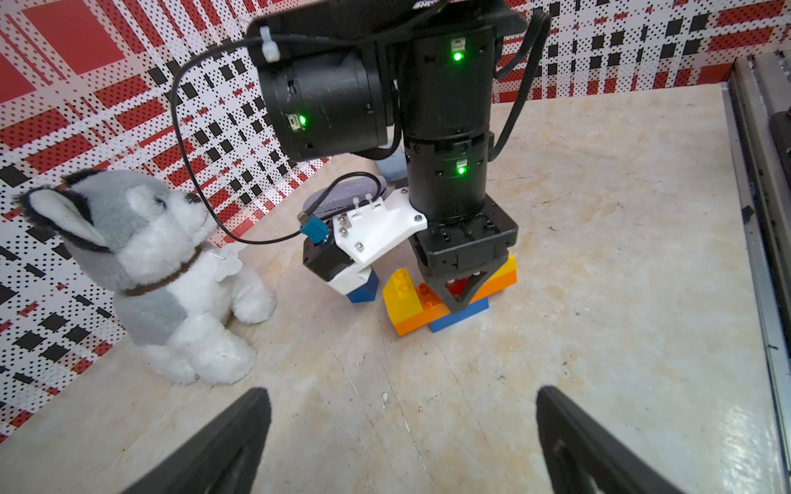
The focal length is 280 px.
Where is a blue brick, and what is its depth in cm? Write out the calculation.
Location: (462, 313)
Edge pixels: (431, 329), (488, 302)
Apparent size = √((488 − 431)² + (329 − 302)²) = 63 px
Real size ≈ 6.4 cm
Depth = focal length × real size / apparent size = 280 × 6.4 / 63 = 28.4 cm
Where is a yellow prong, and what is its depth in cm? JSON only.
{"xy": [399, 290], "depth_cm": 25.3}
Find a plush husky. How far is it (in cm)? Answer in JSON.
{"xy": [141, 264], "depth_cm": 25.4}
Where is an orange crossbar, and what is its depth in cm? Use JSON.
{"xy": [418, 313], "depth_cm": 25.6}
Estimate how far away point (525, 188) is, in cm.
40.2
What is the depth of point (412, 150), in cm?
18.0
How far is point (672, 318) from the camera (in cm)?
23.1
